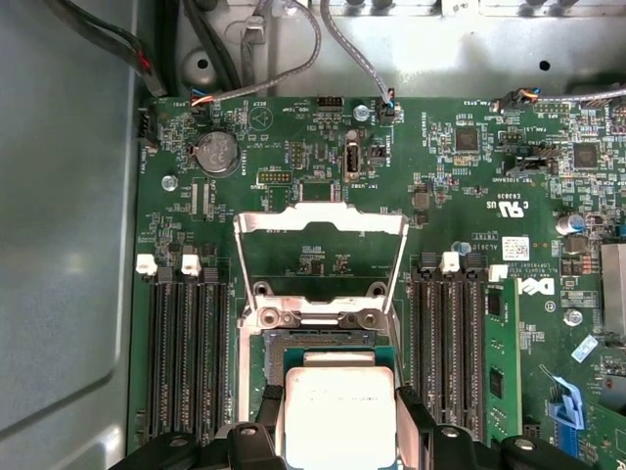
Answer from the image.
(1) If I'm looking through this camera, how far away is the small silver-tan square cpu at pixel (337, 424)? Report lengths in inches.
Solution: 5 inches
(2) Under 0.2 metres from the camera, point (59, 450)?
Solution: yes
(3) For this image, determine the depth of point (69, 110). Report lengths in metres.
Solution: 0.14 metres
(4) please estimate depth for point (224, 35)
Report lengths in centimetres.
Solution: 22 centimetres
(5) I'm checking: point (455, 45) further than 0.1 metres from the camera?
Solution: yes
